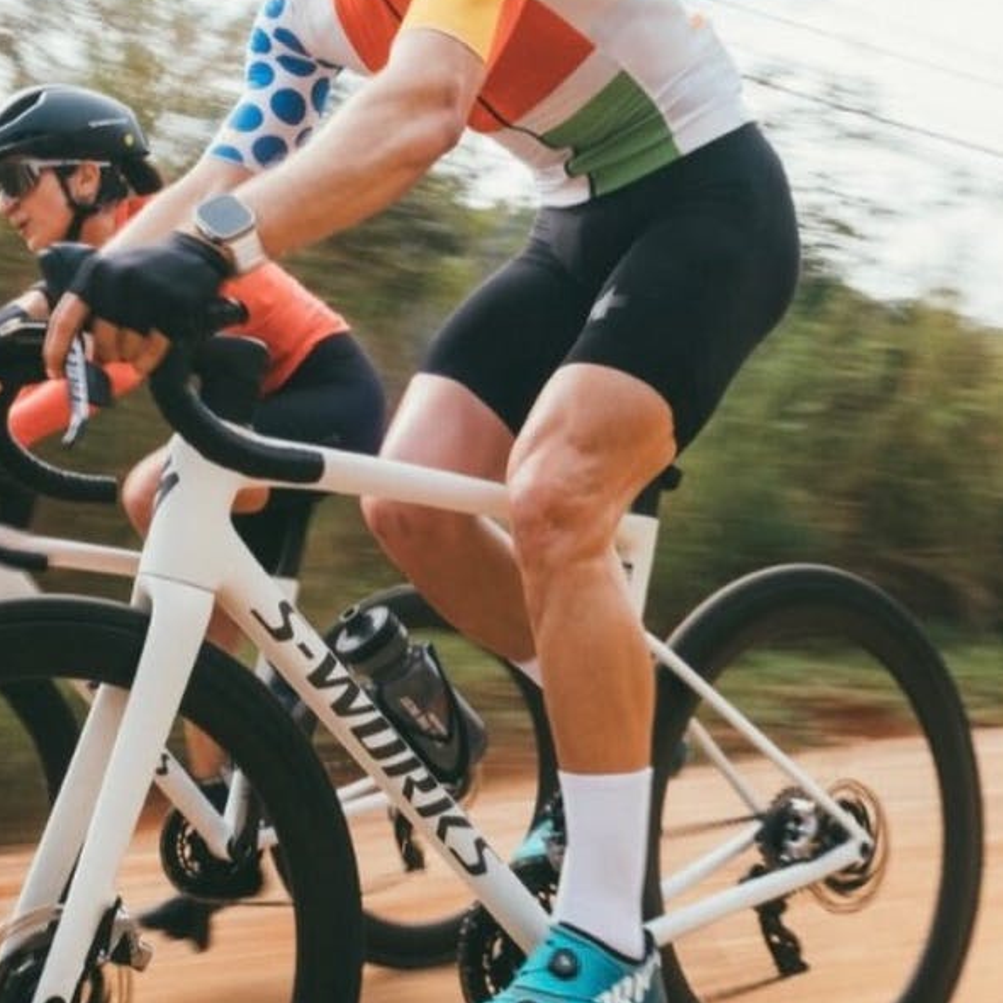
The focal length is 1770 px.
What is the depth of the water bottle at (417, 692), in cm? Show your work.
Edge pixels: (344, 614), (476, 777)
Actual size ≈ 32.3 cm
Size in the image = √((476 − 344)² + (777 − 614)²) = 210 px
Depth = focal length × actual size ÷ size in the image = 1770 × 32.3 ÷ 210 = 272.2 cm
